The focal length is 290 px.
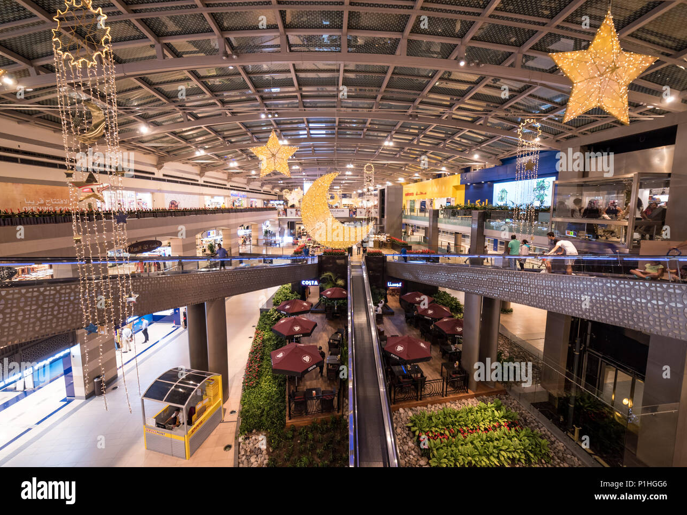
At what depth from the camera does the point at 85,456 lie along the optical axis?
732 cm

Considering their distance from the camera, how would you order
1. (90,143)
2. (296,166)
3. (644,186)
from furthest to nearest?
(296,166) → (644,186) → (90,143)

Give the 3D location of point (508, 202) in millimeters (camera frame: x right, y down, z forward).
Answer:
(13420, -4511, 23250)

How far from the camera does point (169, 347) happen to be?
1386 centimetres

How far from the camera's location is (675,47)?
26.7ft

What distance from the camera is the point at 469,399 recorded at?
381 inches

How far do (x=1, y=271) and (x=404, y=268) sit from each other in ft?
42.1

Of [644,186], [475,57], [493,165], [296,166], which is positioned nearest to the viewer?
[644,186]

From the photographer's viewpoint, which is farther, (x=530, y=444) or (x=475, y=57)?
(x=475, y=57)

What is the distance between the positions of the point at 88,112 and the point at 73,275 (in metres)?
12.8

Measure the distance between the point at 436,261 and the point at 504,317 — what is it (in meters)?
7.90

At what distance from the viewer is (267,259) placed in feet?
37.7

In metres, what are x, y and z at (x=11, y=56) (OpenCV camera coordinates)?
(-9.93, -6.01, 8.58)

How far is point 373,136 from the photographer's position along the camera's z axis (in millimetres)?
23040

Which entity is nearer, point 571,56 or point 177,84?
point 571,56

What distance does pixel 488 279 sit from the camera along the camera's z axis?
8849mm

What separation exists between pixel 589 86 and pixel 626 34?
5171mm

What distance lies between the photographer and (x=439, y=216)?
2336cm

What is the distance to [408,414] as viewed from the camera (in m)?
8.79

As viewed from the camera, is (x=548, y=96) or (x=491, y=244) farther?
(x=491, y=244)

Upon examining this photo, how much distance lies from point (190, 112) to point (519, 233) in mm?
18984

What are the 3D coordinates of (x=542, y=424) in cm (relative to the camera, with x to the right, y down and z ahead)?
(611, 512, 875)

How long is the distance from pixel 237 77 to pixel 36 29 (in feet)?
21.4
